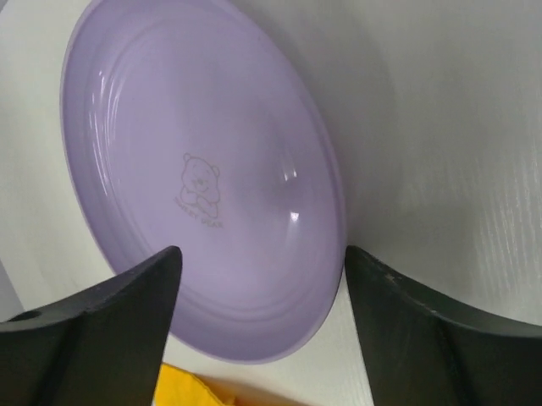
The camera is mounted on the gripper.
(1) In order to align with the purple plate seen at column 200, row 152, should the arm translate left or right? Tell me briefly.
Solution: The purple plate? left.
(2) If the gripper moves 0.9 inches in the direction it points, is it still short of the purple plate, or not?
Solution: Yes
